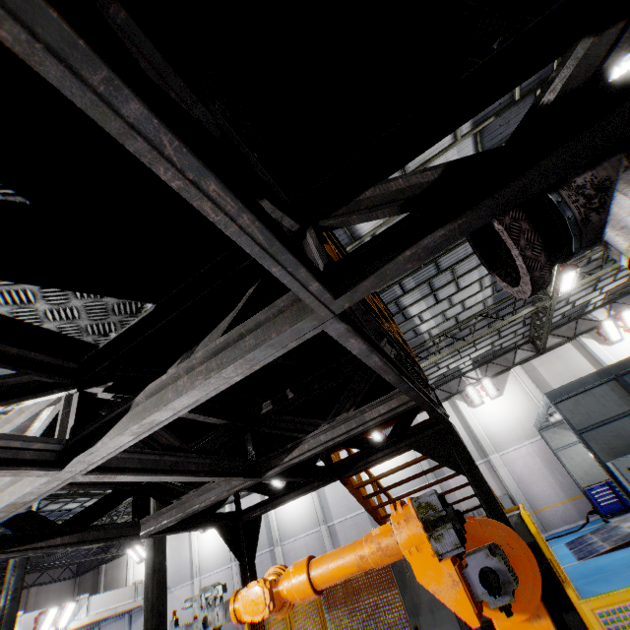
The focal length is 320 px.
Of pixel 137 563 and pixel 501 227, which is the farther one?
pixel 137 563

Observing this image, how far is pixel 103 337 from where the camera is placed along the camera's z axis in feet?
7.50

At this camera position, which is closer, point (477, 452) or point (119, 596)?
point (477, 452)

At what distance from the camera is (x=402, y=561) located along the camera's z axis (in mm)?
4809

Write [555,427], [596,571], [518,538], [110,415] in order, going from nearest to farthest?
[518,538]
[110,415]
[596,571]
[555,427]

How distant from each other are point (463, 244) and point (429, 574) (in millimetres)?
10798

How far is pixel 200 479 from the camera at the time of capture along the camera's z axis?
2.89 m

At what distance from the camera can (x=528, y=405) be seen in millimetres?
18781

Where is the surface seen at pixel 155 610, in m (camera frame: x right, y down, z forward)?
(-4.23, 7.82, 8.33)

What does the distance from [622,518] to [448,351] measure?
9.05 m

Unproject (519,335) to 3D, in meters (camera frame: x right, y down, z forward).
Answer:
(12.21, 1.21, 18.83)

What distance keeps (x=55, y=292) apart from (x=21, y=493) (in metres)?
1.35

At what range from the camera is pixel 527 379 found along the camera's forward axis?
19.1 metres

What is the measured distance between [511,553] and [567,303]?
2038 centimetres

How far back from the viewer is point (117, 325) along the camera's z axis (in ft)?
7.34

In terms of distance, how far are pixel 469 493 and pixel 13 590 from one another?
835 inches

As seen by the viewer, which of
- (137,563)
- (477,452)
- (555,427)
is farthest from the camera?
(137,563)

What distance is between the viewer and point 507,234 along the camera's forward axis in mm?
1298

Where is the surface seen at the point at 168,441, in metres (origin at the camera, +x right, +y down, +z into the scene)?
(-1.30, 1.12, 2.80)

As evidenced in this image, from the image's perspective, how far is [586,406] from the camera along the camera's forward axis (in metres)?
10.1

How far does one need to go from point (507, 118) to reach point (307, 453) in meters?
8.82

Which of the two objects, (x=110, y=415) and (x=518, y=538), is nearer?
(x=518, y=538)

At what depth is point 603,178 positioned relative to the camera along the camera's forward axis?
126 cm
